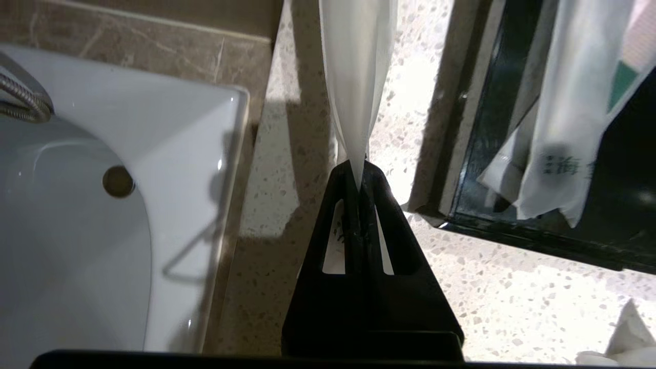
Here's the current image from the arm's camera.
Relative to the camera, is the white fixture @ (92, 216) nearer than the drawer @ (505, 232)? No.
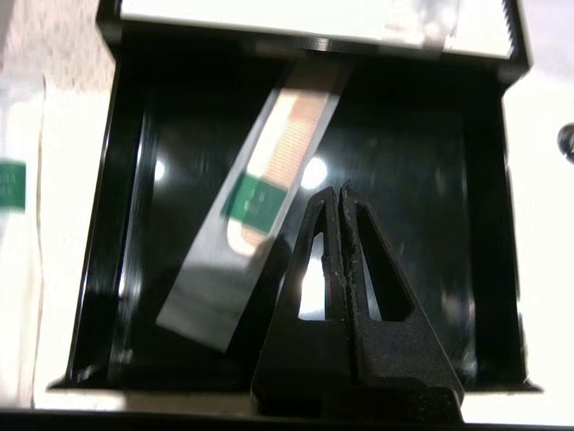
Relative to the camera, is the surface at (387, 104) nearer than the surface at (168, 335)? No.
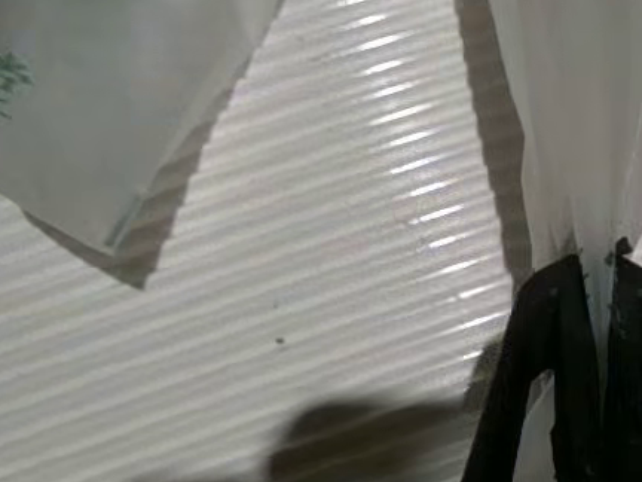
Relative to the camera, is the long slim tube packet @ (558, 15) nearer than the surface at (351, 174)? Yes.
